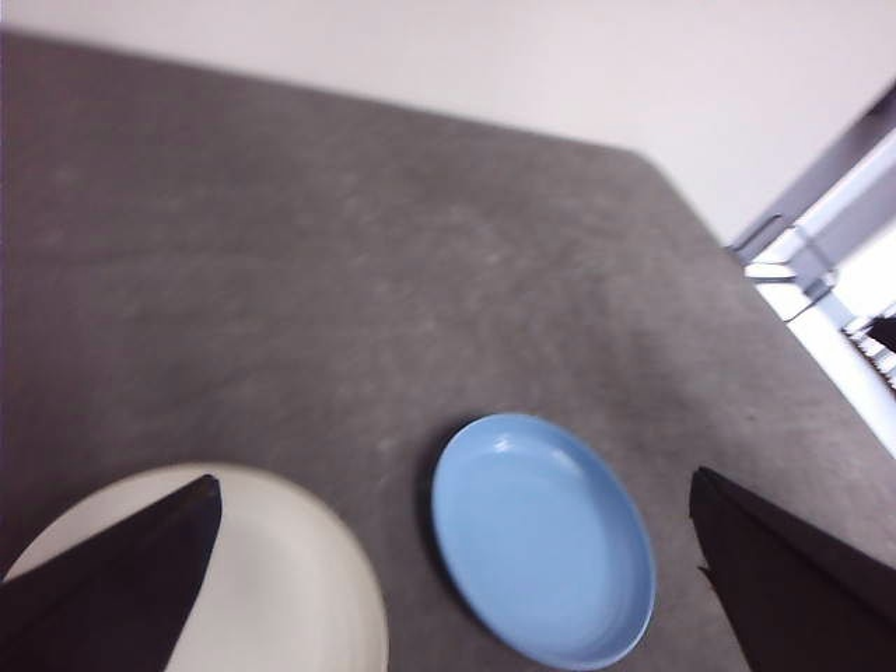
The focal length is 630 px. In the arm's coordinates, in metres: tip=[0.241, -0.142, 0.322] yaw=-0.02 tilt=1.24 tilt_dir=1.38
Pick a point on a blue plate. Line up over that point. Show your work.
Blue plate: at (539, 531)
Going straight down, the gripper lands: below the image
Offset right in the image ≈ 0.212 m
Offset up in the image ≈ 0.202 m
Image right, in the arm's axes = (cos(yaw), sin(yaw)) = (cos(-0.02), sin(-0.02)) = (1.000, -0.020)
Image up, in the arm's axes = (-sin(yaw), cos(yaw)) = (0.020, 1.000)
Move = offset right × image right + offset up × image up = 0.212 × (1.000, -0.020) + 0.202 × (0.020, 1.000) = (0.216, 0.198) m
Target = tip + move = (0.241, -0.142) + (0.216, 0.198) = (0.457, 0.056) m
Length of the move = √(0.216² + 0.198²) = 0.293 m
Lined up already (within 0.02 m)? 0.293 ≥ 0.02, so no
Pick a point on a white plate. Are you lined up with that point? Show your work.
White plate: at (287, 601)
Going straight down, the gripper lands: below the image
Offset right in the image ≈ 0.026 m
Offset up in the image ≈ 0.110 m
Image right, in the arm's axes = (cos(yaw), sin(yaw)) = (cos(-0.02), sin(-0.02)) = (1.000, -0.020)
Image up, in the arm's axes = (-sin(yaw), cos(yaw)) = (0.020, 1.000)
Move = offset right × image right + offset up × image up = 0.026 × (1.000, -0.020) + 0.110 × (0.020, 1.000) = (0.028, 0.109) m
Target = tip + move = (0.241, -0.142) + (0.028, 0.109) = (0.269, -0.033) m
Length of the move = √(0.028² + 0.109²) = 0.113 m
Lined up (within 0.02 m)? 0.113 ≥ 0.02, so no
